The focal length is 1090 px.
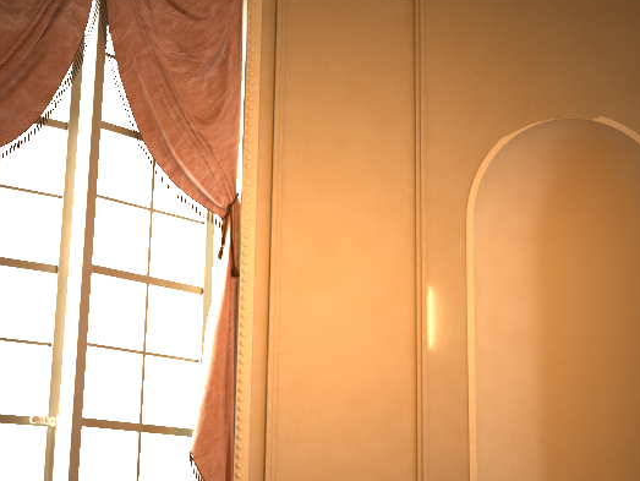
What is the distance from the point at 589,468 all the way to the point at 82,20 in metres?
3.00

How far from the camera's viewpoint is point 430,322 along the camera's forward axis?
4.73 meters

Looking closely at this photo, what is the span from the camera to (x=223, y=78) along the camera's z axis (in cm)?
476

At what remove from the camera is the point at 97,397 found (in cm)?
429

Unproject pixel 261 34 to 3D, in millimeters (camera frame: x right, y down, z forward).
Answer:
(-263, -916, 4900)

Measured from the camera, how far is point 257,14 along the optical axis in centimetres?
491

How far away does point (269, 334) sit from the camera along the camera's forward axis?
4.52 metres

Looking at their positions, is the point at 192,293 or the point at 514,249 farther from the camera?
the point at 514,249

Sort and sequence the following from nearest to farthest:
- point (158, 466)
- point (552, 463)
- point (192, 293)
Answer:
point (158, 466)
point (192, 293)
point (552, 463)

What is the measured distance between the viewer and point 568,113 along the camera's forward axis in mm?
5013

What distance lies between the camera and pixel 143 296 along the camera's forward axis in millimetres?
4532

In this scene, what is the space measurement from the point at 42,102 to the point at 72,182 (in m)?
0.37

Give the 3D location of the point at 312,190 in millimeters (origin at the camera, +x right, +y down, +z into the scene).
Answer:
(-33, -218, 4780)

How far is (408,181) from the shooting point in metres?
4.89

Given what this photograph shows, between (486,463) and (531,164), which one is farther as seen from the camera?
(531,164)

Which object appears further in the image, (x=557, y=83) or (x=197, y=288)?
(x=557, y=83)

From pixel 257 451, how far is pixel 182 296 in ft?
2.47

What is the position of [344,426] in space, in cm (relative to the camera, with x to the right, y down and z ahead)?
(10, 78, 454)

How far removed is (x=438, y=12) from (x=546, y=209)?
1.08 m

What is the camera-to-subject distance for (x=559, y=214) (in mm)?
5317

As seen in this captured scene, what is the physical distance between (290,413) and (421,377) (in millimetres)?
592

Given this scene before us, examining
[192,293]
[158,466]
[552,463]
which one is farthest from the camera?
[552,463]

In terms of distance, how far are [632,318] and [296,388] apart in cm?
166
